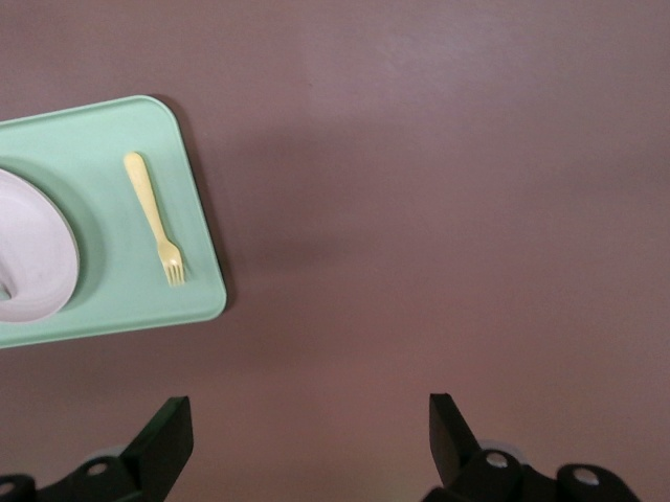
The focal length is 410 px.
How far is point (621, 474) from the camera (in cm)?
57.8
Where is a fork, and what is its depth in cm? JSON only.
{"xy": [136, 167], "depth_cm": 44.2}
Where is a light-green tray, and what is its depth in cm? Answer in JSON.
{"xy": [68, 152], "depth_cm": 44.2}
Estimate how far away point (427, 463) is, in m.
0.585
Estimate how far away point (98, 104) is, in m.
0.416
